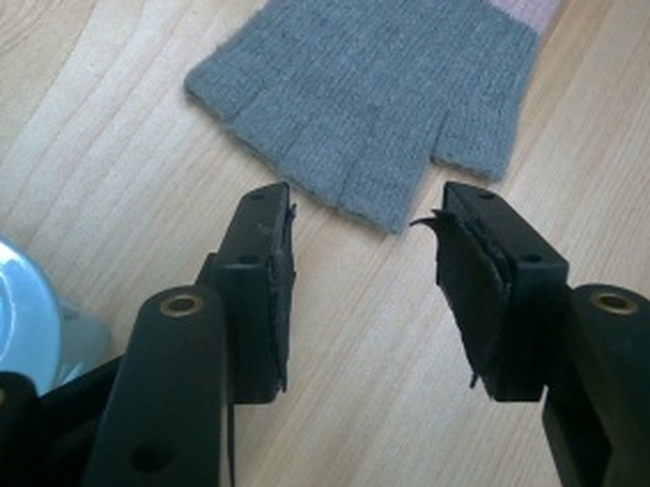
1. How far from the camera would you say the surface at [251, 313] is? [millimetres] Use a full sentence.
Seen from the camera, the surface at [251, 313] lies at a depth of 82 millimeters.
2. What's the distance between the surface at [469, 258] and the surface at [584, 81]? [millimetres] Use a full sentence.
The real-world distance between the surface at [469, 258] and the surface at [584, 81] is approximately 159 millimeters.
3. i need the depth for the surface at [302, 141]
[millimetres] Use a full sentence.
From the lens, the surface at [302, 141] is about 178 millimeters away.
